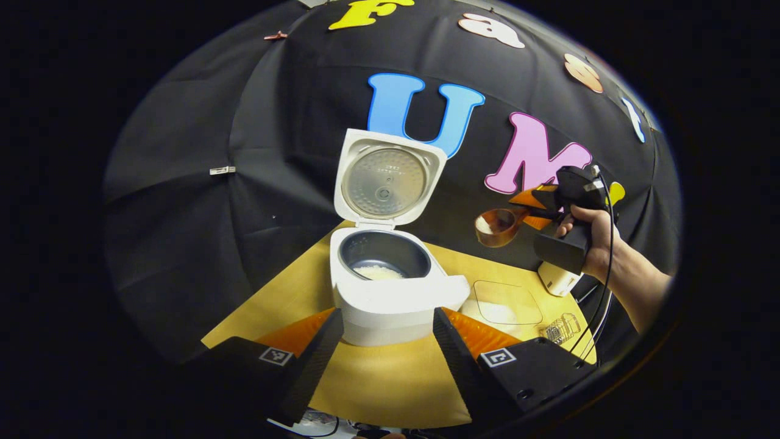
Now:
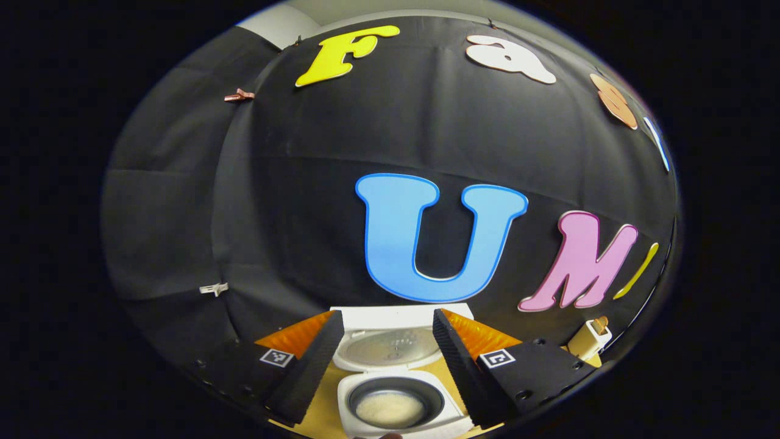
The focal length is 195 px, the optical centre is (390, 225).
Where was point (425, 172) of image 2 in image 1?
[417, 75]
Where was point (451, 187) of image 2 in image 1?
[433, 84]
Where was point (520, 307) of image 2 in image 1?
[486, 183]
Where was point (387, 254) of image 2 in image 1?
[383, 125]
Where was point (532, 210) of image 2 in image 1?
[489, 106]
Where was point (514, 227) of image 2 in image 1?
[475, 112]
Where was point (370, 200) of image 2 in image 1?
[378, 87]
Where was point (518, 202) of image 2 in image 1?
[478, 97]
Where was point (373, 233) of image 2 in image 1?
[376, 110]
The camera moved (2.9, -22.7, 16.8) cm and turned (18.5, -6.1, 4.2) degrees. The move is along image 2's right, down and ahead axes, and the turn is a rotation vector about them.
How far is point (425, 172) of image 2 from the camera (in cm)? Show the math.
In image 1: (417, 75)
Lens distortion: too large to triangulate
Estimated depth ~ 35.0 cm
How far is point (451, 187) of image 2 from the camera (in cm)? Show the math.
In image 1: (433, 84)
Lens distortion: too large to triangulate
Estimated depth ~ 34.3 cm
